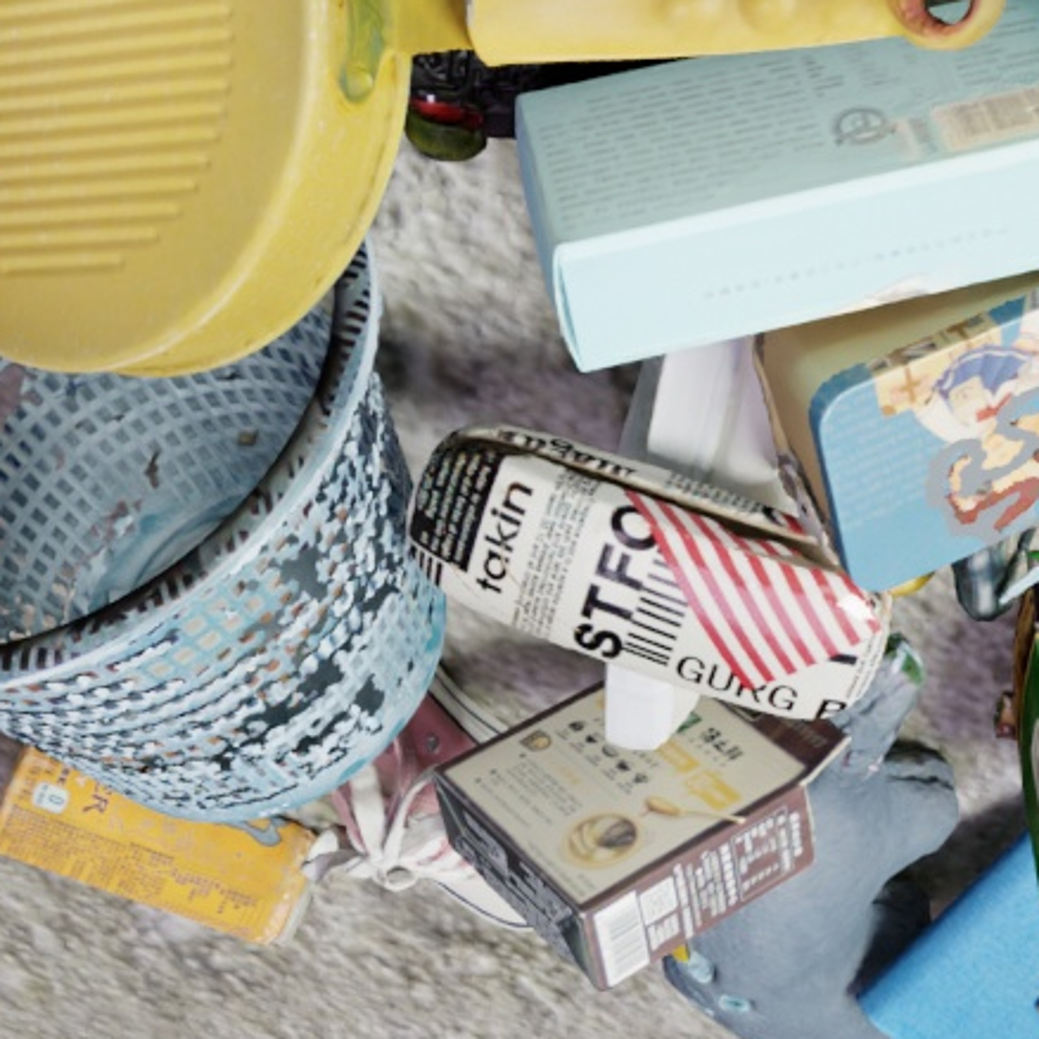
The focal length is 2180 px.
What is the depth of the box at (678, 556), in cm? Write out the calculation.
Edges: (414, 486), (885, 653)
True size ≈ 16.3 cm
Size in the image = √((885 − 414)² + (653 − 486)²) = 500 px
Depth = focal length × true size ÷ size in the image = 2180 × 16.3 ÷ 500 = 71.1 cm
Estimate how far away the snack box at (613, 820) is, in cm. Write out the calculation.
Edges: (502, 900), (830, 723)
True size ≈ 14.4 cm
Size in the image = √((830 − 502)² + (900 − 723)²) = 373 px
Depth = focal length × true size ÷ size in the image = 2180 × 14.4 ÷ 373 = 84.2 cm
